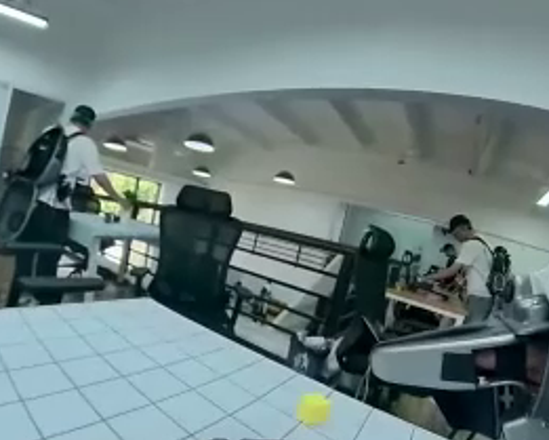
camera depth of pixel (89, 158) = 210.4 cm
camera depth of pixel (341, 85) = 246.0 cm
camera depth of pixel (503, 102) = 189.5 cm
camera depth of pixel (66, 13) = 373.7 cm
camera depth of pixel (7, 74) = 345.1 cm
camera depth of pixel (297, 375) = 49.5 cm
